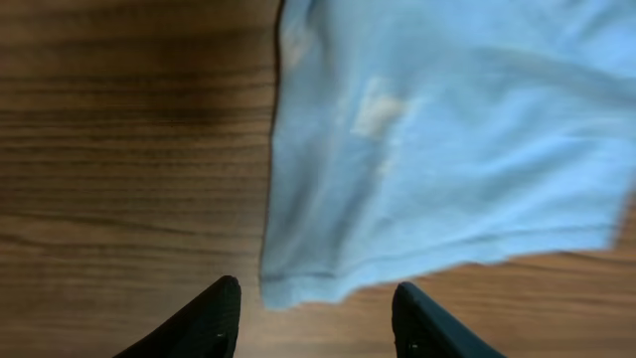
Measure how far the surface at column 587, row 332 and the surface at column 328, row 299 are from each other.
The vector from the surface at column 587, row 332 to the surface at column 328, row 299 has a length of 18.9 centimeters.
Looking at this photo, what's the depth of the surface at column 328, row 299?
Measured from the camera, the surface at column 328, row 299 is 16.8 centimeters away.
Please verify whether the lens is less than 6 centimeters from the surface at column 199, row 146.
No.
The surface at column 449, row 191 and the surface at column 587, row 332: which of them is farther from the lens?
Of the surface at column 449, row 191 and the surface at column 587, row 332, the one sitting further away is the surface at column 587, row 332.
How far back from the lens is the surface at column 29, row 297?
The distance from the camera to the surface at column 29, row 297 is 14.0 centimeters.
